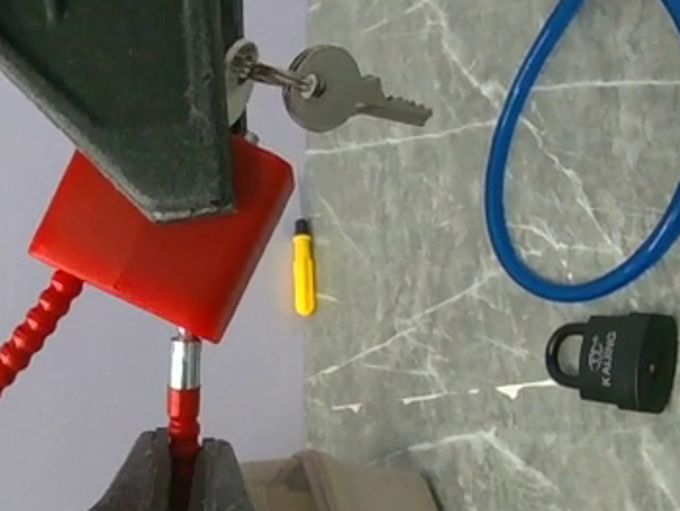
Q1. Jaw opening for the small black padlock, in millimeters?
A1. Roughly 50 millimeters.

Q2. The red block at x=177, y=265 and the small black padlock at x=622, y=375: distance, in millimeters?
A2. About 422 millimeters apart.

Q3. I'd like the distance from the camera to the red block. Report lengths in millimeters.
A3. Around 129 millimeters.

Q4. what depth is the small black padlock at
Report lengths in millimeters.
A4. The small black padlock sits about 479 millimeters away.

